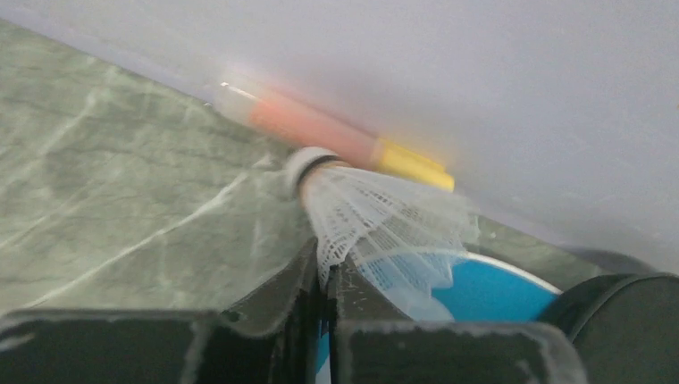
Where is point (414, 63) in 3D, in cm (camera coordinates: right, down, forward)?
(2.8, -4.7, 14.1)

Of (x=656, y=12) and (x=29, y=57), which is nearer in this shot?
(x=656, y=12)

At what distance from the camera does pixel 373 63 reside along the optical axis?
145 mm

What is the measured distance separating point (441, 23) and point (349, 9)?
0.030 metres

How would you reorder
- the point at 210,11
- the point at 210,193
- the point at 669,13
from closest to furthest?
the point at 669,13, the point at 210,11, the point at 210,193

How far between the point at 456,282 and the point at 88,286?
0.149 m

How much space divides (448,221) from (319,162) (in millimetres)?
60

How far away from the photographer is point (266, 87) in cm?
16.9

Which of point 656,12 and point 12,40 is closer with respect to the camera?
point 656,12

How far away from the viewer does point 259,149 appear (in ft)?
0.587

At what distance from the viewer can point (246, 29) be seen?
0.476ft

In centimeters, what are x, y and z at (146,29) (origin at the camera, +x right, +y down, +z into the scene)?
(-7.8, -6.6, 15.6)

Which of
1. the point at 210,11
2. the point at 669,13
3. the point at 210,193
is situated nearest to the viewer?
the point at 669,13

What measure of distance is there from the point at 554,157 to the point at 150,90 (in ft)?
0.591

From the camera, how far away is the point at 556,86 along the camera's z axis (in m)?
0.135

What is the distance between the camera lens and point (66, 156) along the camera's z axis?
14.9 cm

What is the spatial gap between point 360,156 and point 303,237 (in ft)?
0.146

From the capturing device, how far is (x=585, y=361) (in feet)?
0.503

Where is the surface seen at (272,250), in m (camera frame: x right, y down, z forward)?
(-0.028, 0.025, 0.165)

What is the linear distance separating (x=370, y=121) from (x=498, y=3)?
7.2 cm

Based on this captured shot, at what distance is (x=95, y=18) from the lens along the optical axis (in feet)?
0.513

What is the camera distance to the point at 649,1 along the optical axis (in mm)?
105

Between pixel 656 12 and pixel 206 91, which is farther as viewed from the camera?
pixel 206 91
